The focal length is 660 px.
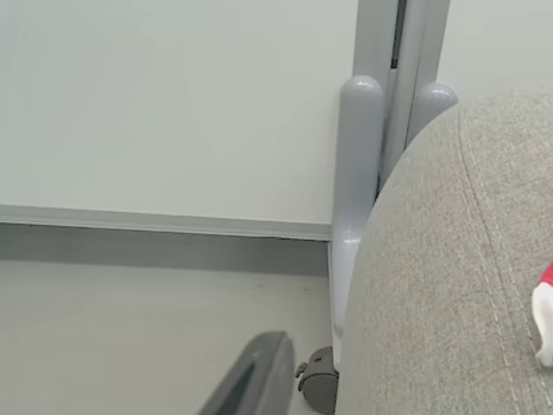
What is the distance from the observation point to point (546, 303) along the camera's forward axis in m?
0.163

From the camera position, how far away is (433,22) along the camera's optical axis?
60.5 centimetres

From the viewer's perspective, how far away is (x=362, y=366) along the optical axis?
27.0cm

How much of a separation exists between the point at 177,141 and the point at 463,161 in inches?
16.80

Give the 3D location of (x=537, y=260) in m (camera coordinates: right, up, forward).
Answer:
(0.086, -0.016, 0.204)

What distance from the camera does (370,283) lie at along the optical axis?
30.6 cm

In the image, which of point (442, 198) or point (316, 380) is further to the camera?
point (316, 380)

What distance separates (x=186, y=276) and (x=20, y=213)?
176 millimetres

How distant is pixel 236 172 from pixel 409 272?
1.458 feet

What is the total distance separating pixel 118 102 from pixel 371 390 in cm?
48.3

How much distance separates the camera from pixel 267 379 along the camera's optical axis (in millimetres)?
95

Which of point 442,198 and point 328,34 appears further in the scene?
point 328,34

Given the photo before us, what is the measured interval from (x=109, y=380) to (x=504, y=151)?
1.547 ft

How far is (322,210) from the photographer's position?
2.309 feet

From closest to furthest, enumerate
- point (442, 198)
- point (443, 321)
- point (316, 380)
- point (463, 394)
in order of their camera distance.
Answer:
point (463, 394), point (443, 321), point (442, 198), point (316, 380)

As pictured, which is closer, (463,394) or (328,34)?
(463,394)

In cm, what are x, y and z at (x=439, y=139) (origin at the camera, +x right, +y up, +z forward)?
(8.2, 3.5, 33.1)

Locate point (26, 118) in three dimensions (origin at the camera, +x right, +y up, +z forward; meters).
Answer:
(-0.225, 0.077, 0.678)

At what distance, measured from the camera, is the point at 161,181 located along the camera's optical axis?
0.700m

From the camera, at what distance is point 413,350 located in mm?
222

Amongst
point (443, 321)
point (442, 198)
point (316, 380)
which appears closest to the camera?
point (443, 321)

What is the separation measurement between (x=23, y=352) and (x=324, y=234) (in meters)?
0.319

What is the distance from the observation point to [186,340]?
0.678m
